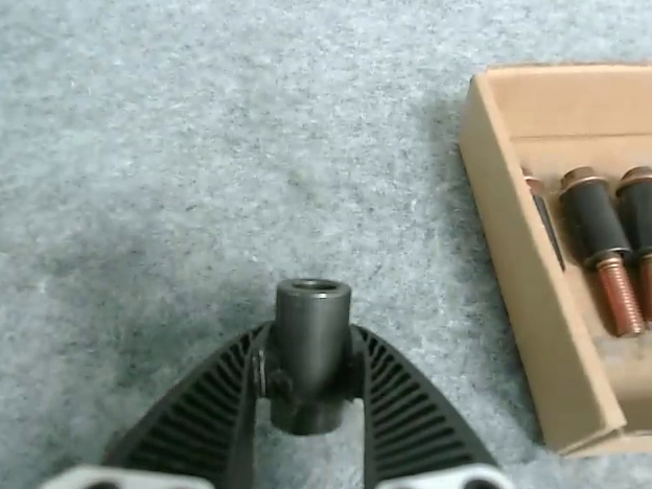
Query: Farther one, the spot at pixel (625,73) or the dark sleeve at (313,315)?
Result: The spot at pixel (625,73)
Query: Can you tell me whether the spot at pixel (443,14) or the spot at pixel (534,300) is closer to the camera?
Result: The spot at pixel (534,300)
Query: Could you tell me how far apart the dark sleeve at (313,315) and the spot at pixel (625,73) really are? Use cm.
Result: 19.7 cm
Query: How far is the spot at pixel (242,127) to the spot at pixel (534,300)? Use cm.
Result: 16.0 cm
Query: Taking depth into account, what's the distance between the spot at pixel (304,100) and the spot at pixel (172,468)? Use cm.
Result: 21.0 cm
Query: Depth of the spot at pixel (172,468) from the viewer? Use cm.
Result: 7.7 cm
